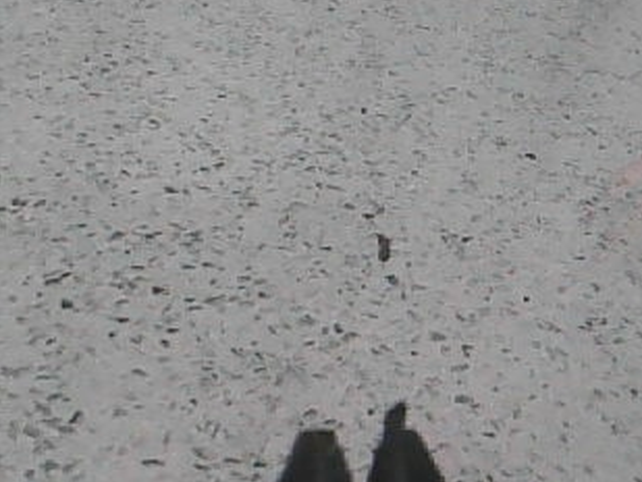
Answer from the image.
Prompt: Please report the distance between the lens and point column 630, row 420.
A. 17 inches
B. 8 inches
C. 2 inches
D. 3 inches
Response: B.

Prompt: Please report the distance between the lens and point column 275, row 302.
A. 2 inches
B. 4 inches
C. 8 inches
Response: C.

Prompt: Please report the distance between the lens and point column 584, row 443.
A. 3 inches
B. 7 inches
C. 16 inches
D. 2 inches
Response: B.

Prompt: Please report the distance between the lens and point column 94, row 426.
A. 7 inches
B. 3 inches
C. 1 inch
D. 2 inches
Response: A.

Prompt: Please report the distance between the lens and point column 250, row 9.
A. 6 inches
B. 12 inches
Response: B.

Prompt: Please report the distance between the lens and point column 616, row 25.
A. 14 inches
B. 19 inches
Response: A.

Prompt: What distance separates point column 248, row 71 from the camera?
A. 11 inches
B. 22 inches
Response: A.

